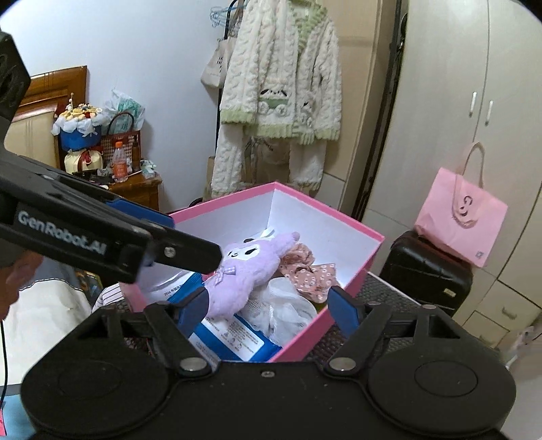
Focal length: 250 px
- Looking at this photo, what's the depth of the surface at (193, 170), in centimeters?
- That's 151.5 cm.
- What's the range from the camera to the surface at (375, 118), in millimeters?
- Around 1081 mm.
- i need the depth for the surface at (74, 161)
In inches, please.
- The camera is 32.7 in from the surface at (74, 161).
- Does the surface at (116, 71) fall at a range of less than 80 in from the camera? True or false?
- True
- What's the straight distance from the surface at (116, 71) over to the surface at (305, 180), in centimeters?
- About 114.9 cm, straight-line.
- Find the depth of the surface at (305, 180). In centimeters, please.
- Close to 126.1 cm.
